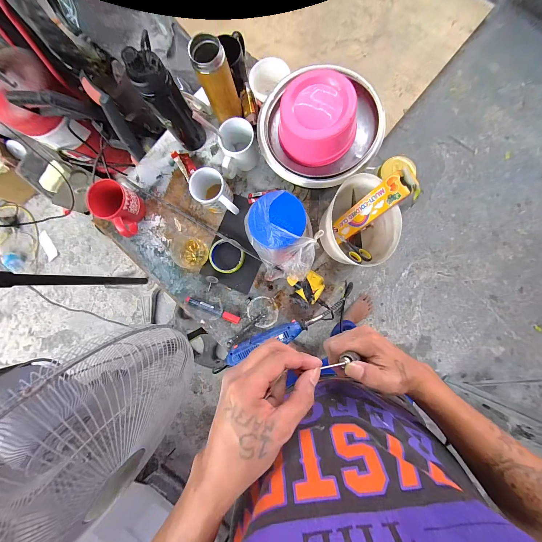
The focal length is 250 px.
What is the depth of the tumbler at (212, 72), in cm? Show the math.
Edge pixels: (200, 33), (227, 119)
Actual span ≈ 19.7 cm
Span in pixels = √((227 - 200)² + (119 - 33)²) = 90 px
Distance = focal length × actual span / span in pixels = 250 × 19.7 / 90 = 54.7 cm
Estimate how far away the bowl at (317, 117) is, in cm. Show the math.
Edge pixels: (317, 69), (317, 167)
Actual span ≈ 19.3 cm
Span in pixels = 167 - 69 = 98 px
Distance = focal length × actual span / span in pixels = 250 × 19.3 / 98 = 49.2 cm
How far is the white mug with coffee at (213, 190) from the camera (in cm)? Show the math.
Edge pixels: (206, 166), (235, 214)
Actual span ≈ 13.6 cm
Span in pixels = √((235 - 206)² + (214 - 166)²) = 56 px
Distance = focal length × actual span / span in pixels = 250 × 13.6 / 56 = 60.7 cm
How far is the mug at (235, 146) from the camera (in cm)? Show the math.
Edge pixels: (233, 117), (242, 172)
Actual span ≈ 13.3 cm
Span in pixels = √((242 - 233)² + (172 - 117)²) = 56 px
Distance = focal length × actual span / span in pixels = 250 × 13.3 / 56 = 59.4 cm
